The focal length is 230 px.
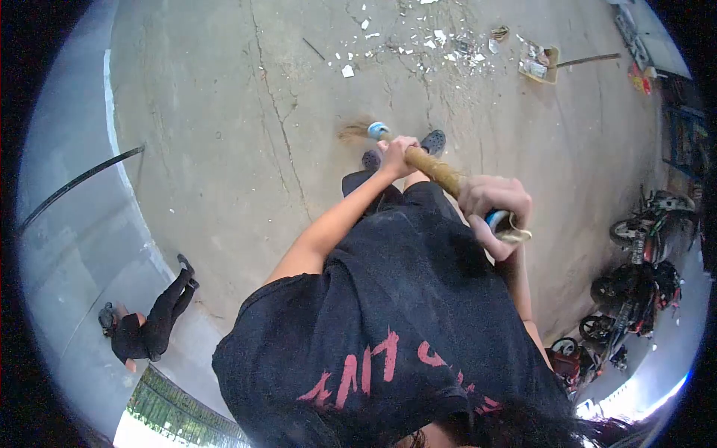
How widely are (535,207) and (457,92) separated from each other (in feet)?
3.01

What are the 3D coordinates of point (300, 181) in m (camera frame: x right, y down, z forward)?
(-0.387, -0.228, 1.256)

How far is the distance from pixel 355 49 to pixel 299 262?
1.09 metres

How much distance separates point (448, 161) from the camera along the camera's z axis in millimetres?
1138

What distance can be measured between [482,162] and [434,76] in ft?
1.75

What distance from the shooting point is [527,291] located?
0.27 meters

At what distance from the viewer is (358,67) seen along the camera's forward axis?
95.6 centimetres

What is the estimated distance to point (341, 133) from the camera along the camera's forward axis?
1127 millimetres

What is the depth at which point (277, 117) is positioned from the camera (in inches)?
43.41

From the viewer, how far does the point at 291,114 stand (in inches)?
43.13

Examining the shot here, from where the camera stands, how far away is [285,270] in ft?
0.95

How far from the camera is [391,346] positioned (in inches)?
5.52

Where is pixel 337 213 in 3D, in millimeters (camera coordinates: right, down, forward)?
(-49, -14, 357)

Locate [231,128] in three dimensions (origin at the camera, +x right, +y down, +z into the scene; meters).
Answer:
(-0.845, -0.573, 1.146)

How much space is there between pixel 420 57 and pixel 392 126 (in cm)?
40.8

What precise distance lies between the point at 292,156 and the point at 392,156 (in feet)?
3.03

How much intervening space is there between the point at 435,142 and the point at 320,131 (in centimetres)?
59.5

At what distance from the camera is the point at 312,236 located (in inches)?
13.00
